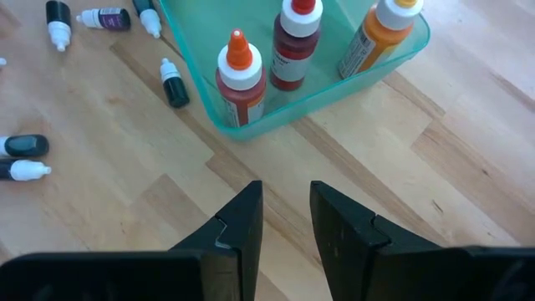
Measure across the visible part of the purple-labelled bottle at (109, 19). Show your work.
Physical size ≈ 5.3 cm
Edges: (76, 19), (129, 19)
Size in the image = 129 - 76 = 53 px
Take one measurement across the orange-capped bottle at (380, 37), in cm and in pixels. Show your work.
Physical size ≈ 3.1 cm
Edges: (360, 26), (395, 46)
Size in the image = √((395 - 360)² + (46 - 26)²) = 40 px
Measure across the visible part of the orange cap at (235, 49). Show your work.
Physical size ≈ 1.2 cm
Edges: (228, 49), (249, 49)
Size in the image = 249 - 228 = 21 px
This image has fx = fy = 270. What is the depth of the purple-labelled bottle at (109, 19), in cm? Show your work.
Distance from the camera = focal length × physical size / size in the image = 270 × 5.3 / 53 = 27.0 cm
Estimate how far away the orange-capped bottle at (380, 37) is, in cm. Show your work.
Distance from the camera = focal length × physical size / size in the image = 270 × 3.1 / 40 = 20.9 cm
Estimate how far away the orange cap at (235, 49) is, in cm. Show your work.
Distance from the camera = focal length × physical size / size in the image = 270 × 1.2 / 21 = 15.4 cm
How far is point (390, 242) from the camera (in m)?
0.063
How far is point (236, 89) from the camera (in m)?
0.174
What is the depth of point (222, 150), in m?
0.251
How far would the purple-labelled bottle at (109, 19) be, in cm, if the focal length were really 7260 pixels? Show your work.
Distance from the camera = focal length × physical size / size in the image = 7260 × 5.3 / 53 = 726.0 cm
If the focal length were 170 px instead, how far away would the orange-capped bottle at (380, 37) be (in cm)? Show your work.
Distance from the camera = focal length × physical size / size in the image = 170 × 3.1 / 40 = 13.2 cm
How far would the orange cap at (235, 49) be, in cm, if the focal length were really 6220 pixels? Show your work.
Distance from the camera = focal length × physical size / size in the image = 6220 × 1.2 / 21 = 355.4 cm
